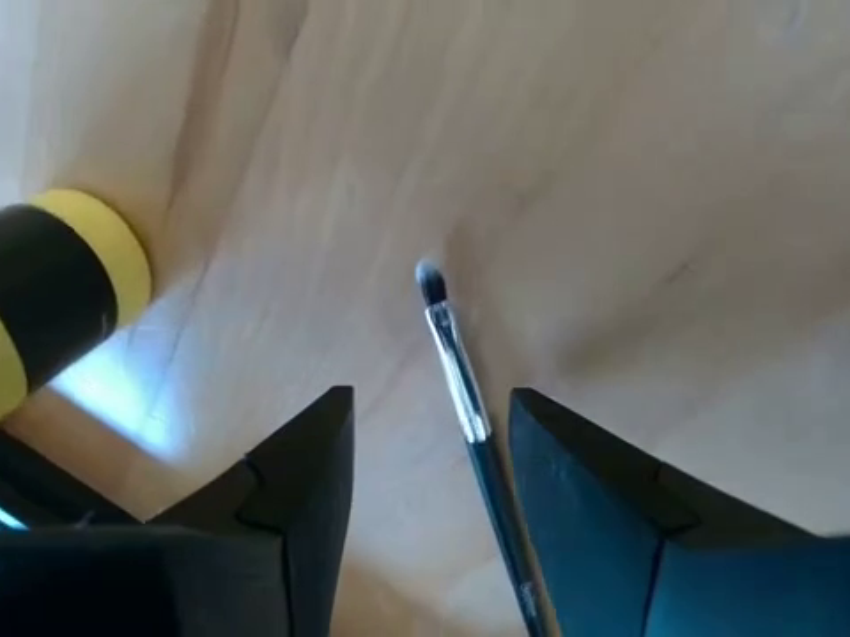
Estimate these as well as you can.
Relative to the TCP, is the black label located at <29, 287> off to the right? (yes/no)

No

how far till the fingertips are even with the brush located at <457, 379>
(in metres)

The brush located at <457, 379> is 0.006 metres ahead.

